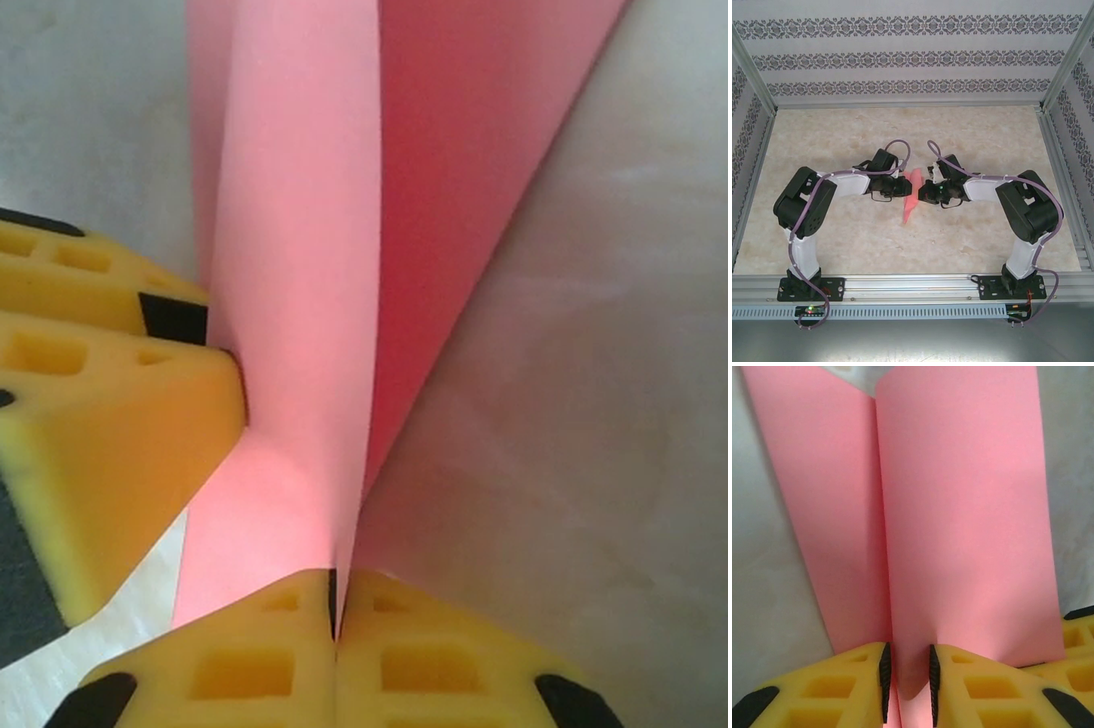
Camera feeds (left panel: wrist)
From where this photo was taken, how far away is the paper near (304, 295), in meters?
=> 0.089 m, roughly.
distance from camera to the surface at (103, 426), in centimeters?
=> The camera is 7.5 cm from the surface at (103, 426).
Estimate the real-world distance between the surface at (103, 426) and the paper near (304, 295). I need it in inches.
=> Somewhere around 1.3 in.
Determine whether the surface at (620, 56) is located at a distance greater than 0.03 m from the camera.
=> Yes.
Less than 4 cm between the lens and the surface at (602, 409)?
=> No.
